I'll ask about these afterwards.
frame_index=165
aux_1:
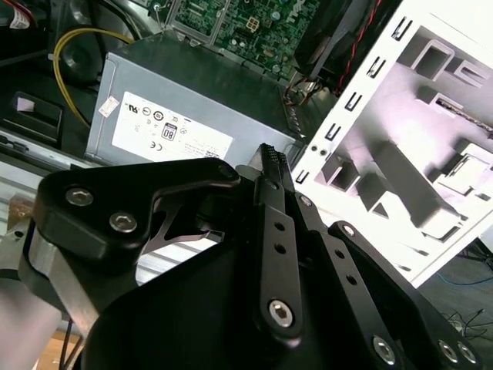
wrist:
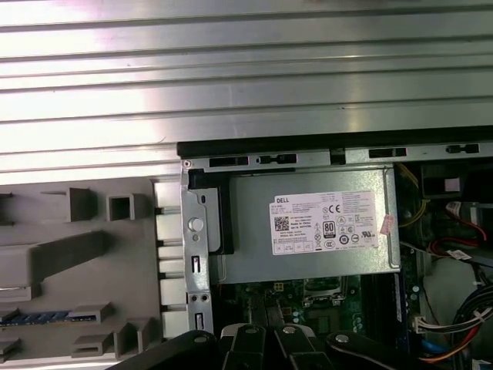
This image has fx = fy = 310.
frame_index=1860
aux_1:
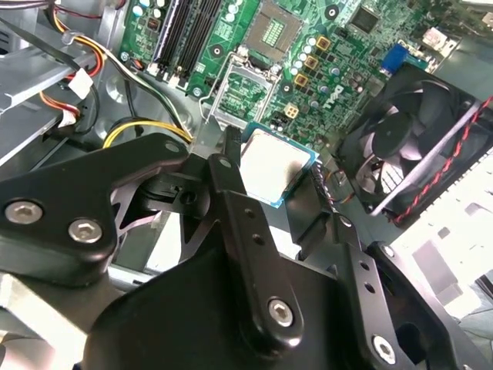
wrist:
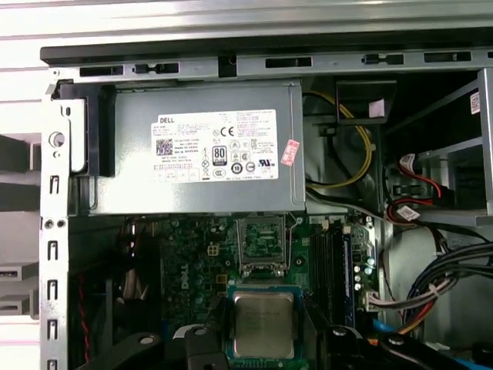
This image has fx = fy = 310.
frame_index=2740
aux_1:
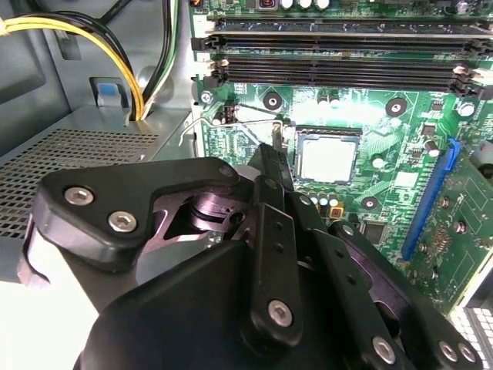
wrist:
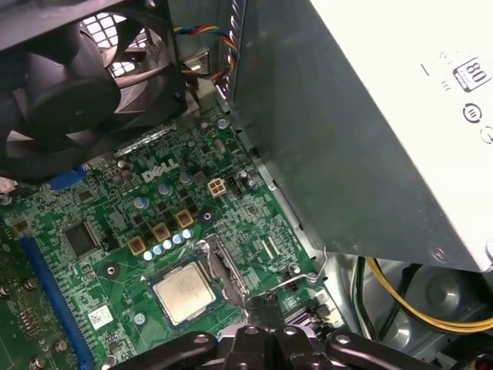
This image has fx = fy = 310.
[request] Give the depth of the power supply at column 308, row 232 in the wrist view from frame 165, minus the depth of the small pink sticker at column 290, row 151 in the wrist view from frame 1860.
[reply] 3.5 centimetres
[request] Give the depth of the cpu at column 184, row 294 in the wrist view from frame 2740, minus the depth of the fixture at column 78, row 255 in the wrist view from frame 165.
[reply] -10.7 centimetres
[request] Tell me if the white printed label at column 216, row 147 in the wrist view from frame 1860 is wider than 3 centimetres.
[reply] Yes
